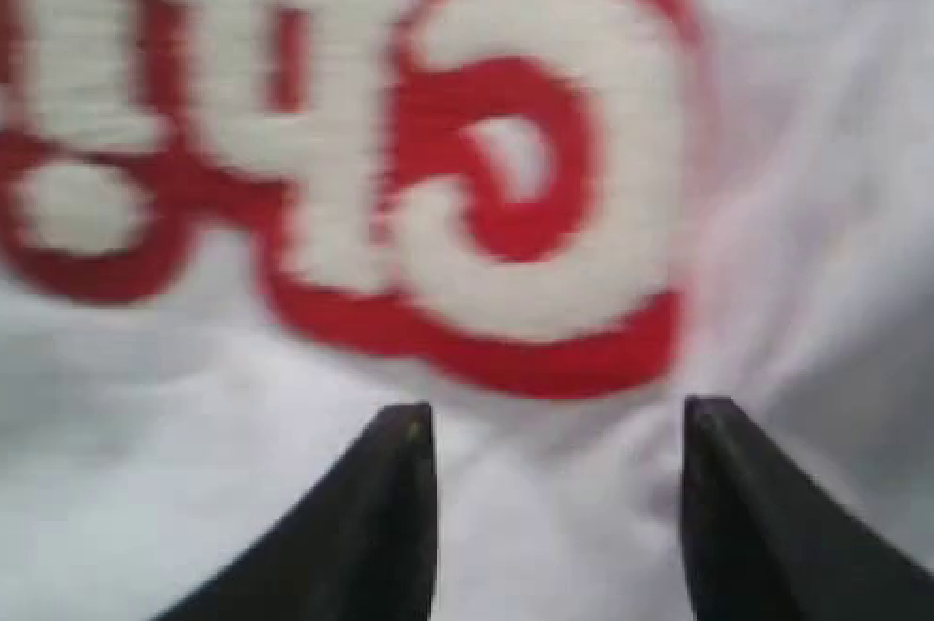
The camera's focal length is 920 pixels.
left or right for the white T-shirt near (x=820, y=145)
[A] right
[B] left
A

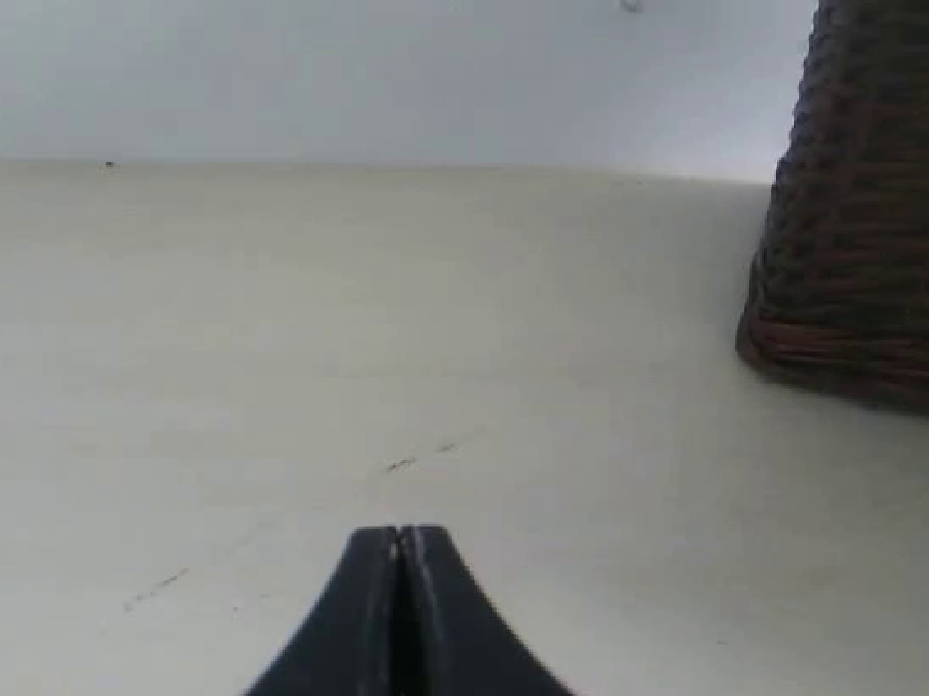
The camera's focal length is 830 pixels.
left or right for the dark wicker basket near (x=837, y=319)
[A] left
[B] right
B

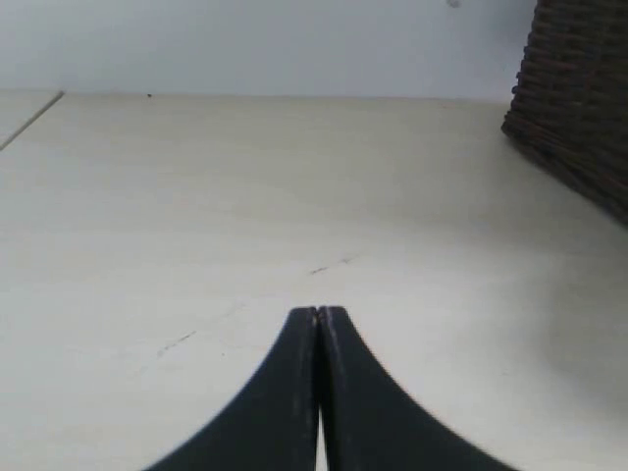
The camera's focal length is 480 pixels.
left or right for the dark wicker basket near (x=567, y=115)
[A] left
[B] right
B

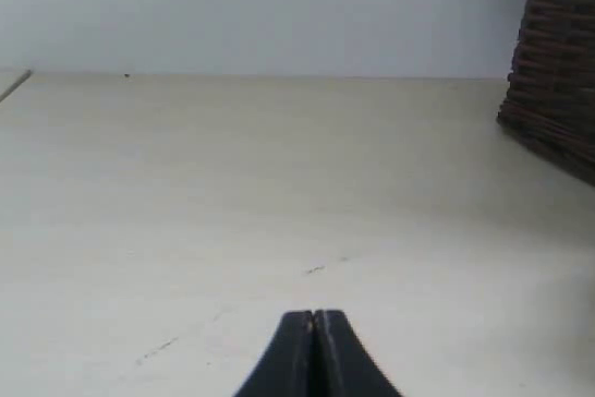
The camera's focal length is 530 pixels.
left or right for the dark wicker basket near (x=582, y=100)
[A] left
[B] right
B

